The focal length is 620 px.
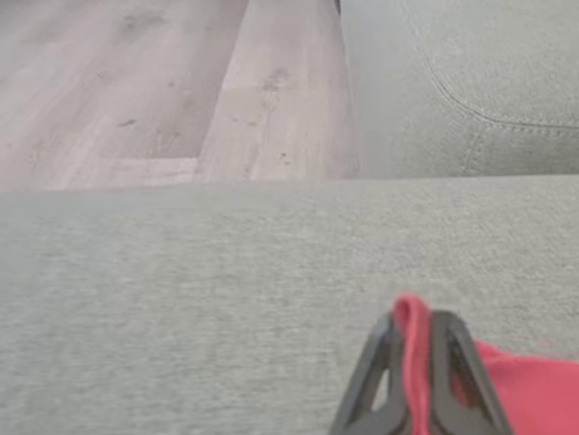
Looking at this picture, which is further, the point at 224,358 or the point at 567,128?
the point at 567,128

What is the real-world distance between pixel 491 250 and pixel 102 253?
0.132 m

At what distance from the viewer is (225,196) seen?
0.260m

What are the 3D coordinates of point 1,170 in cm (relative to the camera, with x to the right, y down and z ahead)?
(-45.3, -7.1, 110.4)

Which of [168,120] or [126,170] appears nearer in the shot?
[126,170]

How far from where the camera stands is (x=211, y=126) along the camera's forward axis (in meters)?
1.215

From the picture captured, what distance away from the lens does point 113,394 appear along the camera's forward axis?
159 mm

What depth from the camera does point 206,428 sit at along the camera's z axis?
0.145 meters

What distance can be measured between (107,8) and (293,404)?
1.937m

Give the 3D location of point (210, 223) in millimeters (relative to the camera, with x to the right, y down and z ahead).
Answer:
(-28, 3, 238)

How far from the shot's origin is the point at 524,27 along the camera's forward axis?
50.2cm

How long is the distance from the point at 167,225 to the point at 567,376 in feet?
0.502

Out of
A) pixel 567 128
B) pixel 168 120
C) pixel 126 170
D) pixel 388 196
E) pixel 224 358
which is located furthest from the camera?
pixel 168 120

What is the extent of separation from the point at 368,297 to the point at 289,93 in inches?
47.03

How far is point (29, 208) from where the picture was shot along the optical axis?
0.259 m

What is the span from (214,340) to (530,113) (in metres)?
0.324

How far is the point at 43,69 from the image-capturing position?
149.3cm

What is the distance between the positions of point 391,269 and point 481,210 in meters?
0.061

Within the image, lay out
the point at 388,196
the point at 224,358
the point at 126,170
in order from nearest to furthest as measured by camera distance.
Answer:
the point at 224,358 < the point at 388,196 < the point at 126,170

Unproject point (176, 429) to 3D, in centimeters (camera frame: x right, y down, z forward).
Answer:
(-2.6, 4.9, 14.6)

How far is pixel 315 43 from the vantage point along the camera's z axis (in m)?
1.619

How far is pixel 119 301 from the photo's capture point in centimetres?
19.3
